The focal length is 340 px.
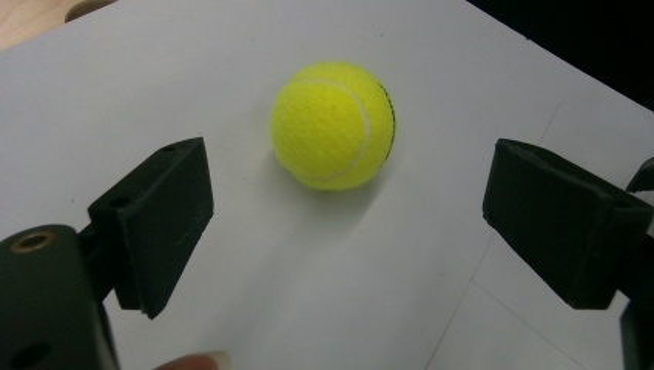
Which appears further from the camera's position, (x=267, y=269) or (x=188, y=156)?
(x=267, y=269)

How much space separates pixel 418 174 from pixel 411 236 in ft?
0.143

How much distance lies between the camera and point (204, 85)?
0.218 m

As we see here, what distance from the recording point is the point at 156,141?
0.192 meters

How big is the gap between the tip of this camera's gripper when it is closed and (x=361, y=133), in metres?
0.050

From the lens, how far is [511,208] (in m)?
0.088

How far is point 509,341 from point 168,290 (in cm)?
17.7

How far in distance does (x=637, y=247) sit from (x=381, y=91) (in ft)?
0.388

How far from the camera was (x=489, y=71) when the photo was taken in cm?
28.1

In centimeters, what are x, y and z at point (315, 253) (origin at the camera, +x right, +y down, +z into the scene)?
(-0.6, 3.6, 17.9)

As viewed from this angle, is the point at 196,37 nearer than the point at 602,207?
No

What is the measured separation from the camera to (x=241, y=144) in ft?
0.662

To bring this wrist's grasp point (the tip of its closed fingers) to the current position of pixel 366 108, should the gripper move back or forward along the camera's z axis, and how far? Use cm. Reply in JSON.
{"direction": "forward", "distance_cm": 4.5}

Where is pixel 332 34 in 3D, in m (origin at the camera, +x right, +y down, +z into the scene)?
(0.004, -0.119, 0.264)

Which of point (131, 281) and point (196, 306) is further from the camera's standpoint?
point (196, 306)

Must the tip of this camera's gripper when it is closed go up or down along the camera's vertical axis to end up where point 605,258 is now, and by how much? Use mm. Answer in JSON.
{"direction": "down", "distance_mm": 19}

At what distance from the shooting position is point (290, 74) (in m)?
0.236

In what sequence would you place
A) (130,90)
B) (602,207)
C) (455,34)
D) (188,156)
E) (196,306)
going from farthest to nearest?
1. (455,34)
2. (130,90)
3. (196,306)
4. (188,156)
5. (602,207)

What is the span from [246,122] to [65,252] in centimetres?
15.7

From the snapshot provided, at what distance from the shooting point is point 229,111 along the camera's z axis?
8.31 inches

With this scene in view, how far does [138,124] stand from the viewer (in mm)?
196

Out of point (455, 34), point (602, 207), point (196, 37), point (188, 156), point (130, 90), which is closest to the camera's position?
point (602, 207)

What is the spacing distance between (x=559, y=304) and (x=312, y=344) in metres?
0.146

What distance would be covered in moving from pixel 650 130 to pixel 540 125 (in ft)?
0.358

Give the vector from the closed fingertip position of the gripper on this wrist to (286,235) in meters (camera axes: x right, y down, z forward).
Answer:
(-0.027, 0.032, 0.073)

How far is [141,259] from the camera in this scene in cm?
6.8

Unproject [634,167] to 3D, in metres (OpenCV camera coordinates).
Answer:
(0.239, -0.014, 0.259)
